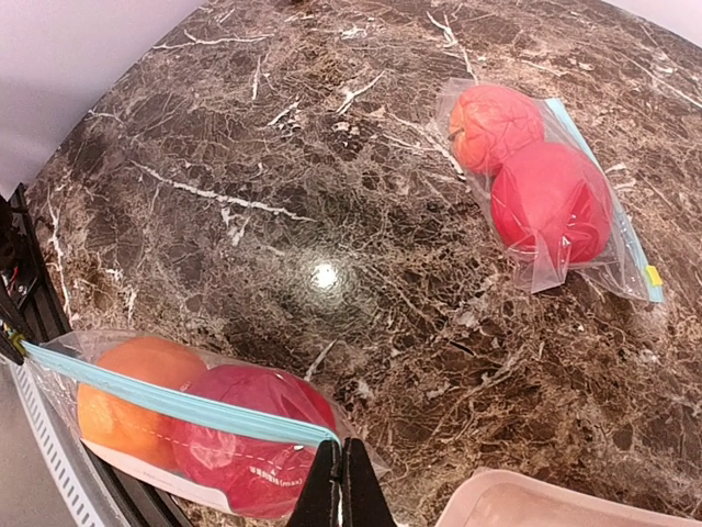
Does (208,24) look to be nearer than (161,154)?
No

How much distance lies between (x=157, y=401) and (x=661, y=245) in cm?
31.9

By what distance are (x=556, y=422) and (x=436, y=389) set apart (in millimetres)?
81

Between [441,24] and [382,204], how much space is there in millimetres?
249

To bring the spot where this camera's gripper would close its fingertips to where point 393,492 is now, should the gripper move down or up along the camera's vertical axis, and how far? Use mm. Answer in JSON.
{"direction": "down", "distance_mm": 89}

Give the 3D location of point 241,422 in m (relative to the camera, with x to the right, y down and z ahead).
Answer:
(-0.029, 0.047, 0.102)

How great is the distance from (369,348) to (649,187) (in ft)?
0.84

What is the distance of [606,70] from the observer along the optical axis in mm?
276

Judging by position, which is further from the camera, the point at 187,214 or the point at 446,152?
the point at 187,214

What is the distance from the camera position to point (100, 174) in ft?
1.38

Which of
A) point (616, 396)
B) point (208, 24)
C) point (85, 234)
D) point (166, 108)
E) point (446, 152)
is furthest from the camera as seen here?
point (208, 24)

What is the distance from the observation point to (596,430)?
18.0 centimetres

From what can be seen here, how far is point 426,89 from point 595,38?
21.7 cm

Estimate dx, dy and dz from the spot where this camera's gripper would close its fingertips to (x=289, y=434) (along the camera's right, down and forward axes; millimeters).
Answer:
(-15, -4, 5)

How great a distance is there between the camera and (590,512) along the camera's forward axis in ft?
0.49

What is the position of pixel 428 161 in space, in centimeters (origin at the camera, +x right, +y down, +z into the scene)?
(6.9, -8.1, 28.6)

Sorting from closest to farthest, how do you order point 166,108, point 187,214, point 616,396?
point 616,396
point 187,214
point 166,108

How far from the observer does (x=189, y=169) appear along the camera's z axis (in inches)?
14.24

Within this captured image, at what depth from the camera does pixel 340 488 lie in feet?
0.24

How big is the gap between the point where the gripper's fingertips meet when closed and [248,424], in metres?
0.03

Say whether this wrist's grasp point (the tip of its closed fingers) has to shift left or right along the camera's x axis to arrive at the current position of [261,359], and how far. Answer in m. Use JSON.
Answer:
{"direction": "left", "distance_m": 0.057}

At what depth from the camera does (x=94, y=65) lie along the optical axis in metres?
0.50

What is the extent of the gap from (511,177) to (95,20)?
0.71 metres

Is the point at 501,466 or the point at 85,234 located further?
the point at 85,234

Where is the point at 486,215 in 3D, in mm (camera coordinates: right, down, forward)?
(105, -35, 256)

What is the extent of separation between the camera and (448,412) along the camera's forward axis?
8.38 inches

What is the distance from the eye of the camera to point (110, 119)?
1.562 feet
